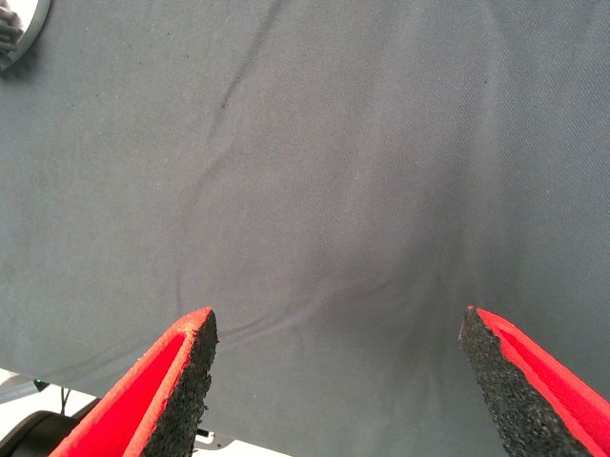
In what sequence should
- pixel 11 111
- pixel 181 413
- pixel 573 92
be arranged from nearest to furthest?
pixel 181 413 → pixel 573 92 → pixel 11 111

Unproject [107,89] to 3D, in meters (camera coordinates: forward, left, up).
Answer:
(0.197, 0.108, 0.079)

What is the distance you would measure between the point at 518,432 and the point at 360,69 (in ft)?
0.545

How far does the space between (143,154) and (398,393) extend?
0.209m

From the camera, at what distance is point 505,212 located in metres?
0.195

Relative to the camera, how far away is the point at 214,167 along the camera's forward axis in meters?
0.203

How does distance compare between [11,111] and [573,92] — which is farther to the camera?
[11,111]

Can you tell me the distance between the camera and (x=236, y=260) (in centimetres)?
21.6

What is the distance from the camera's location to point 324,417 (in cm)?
23.8

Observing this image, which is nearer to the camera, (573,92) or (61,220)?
(573,92)

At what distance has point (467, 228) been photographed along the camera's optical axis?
199mm

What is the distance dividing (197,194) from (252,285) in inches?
2.41

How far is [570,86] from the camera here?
17.7 cm

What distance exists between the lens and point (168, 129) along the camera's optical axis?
19.9cm

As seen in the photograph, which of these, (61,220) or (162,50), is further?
(61,220)

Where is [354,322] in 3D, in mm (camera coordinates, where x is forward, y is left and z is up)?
(220, -28, -52)

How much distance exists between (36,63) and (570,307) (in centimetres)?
32.4

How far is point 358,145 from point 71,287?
0.197m

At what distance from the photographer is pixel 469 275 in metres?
0.205

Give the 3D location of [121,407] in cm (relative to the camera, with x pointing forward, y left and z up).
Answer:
(6.5, 3.3, -3.1)

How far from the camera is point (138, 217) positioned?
0.703ft

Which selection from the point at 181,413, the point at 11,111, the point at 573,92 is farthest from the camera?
the point at 11,111

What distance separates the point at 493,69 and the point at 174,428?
19.9 cm
